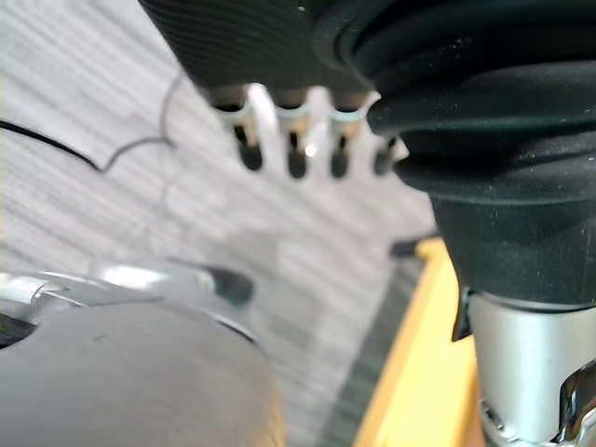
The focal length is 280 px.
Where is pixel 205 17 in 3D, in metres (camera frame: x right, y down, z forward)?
(-0.025, -0.053, 0.069)

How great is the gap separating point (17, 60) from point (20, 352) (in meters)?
0.583

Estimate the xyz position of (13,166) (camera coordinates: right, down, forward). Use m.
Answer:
(-0.461, -0.106, 0.439)

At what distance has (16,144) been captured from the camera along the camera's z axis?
442 millimetres

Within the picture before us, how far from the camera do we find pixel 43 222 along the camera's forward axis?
17.72 inches

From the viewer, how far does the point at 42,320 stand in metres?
0.183

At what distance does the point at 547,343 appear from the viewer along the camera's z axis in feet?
0.203

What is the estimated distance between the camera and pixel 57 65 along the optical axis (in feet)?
1.554

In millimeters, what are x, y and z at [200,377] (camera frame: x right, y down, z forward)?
(-54, 74, 143)

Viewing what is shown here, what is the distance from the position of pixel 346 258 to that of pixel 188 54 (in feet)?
2.007

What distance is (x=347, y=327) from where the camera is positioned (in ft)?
2.126

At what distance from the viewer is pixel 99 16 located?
19.84 inches

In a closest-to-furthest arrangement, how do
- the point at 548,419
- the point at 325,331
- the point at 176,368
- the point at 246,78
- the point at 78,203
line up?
the point at 548,419
the point at 246,78
the point at 176,368
the point at 78,203
the point at 325,331

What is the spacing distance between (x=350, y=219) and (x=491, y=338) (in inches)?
24.48

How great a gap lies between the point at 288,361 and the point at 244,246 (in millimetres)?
256

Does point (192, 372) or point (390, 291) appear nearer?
point (192, 372)

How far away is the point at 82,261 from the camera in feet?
1.527

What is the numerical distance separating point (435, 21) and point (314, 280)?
0.598m

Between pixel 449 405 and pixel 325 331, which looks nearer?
pixel 449 405

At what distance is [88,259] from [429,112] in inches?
22.45

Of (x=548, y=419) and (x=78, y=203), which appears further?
(x=78, y=203)

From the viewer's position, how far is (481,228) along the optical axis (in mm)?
62

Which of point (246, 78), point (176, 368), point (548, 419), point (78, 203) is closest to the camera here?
point (548, 419)
